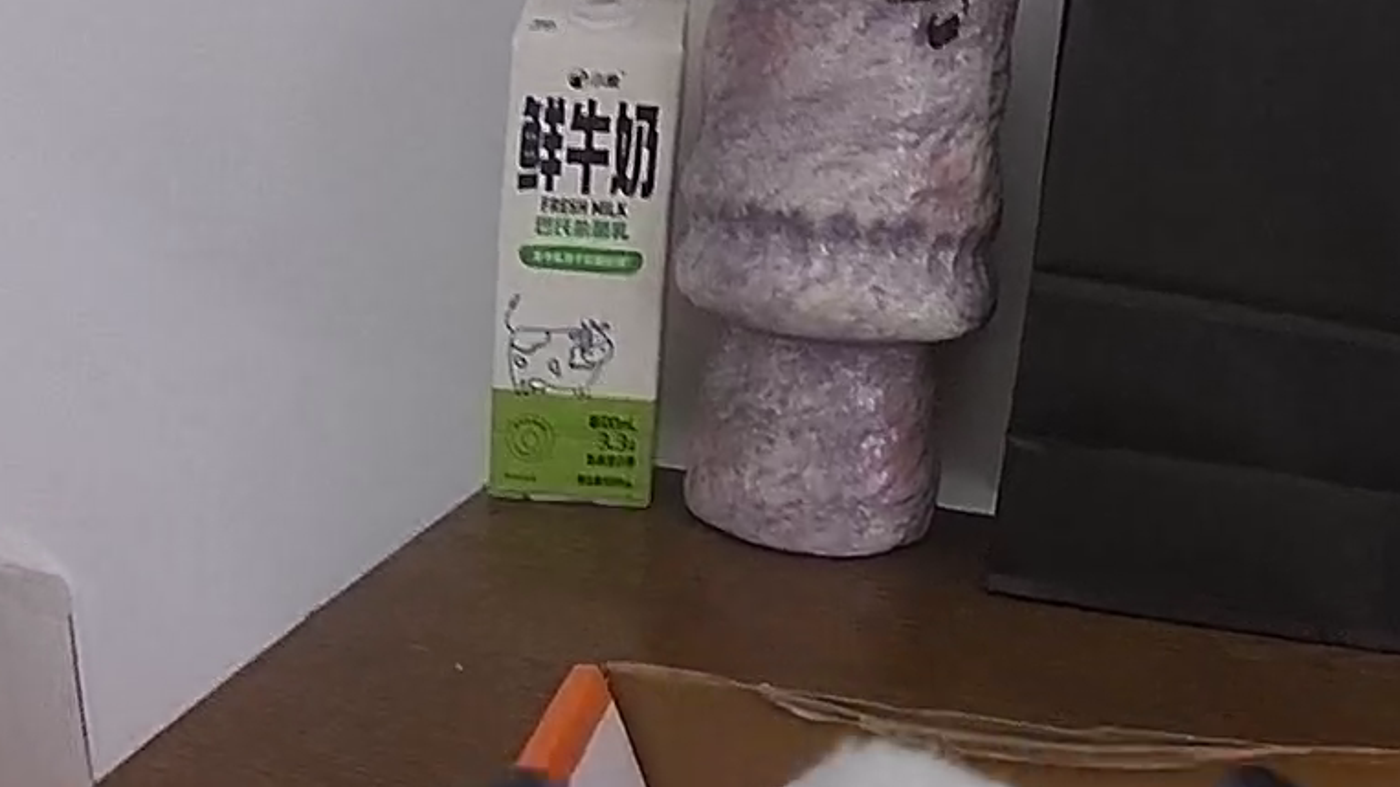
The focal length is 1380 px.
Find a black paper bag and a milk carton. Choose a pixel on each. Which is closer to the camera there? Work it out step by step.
Black paper bag: at (1351, 252), depth ≈ 50.4 cm
Milk carton: at (580, 233), depth ≈ 56.0 cm
Comparison: 50.4 < 56.0
Answer: black paper bag
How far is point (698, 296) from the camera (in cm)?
54.5
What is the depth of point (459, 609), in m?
0.477
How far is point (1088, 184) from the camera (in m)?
0.512
